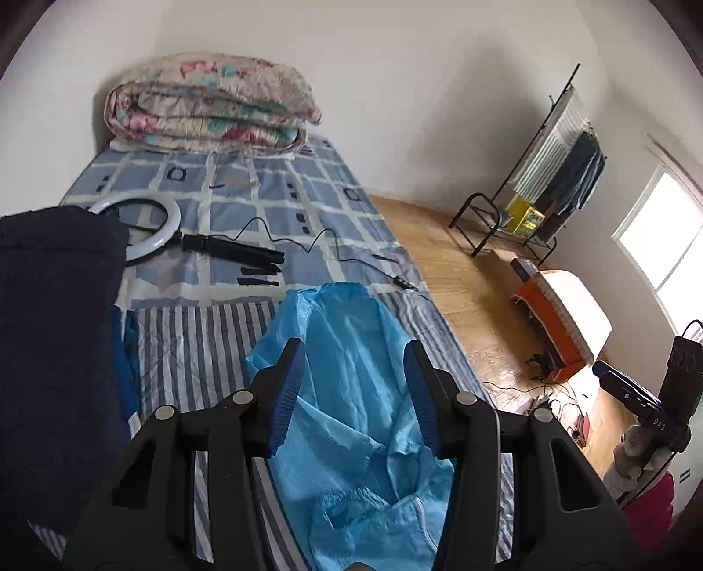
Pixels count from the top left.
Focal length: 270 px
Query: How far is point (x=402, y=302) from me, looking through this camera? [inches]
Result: Maybe 24.5 in.
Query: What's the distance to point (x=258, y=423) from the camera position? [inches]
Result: 2.8 in or so.
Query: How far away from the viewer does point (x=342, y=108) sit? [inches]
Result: Somewhere near 52.8 in.
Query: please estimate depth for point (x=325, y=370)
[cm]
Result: Roughly 41.5 cm from the viewpoint.
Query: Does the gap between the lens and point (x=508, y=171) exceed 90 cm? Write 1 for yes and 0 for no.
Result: 1
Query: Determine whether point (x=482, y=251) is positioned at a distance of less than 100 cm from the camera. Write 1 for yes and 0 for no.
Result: 0
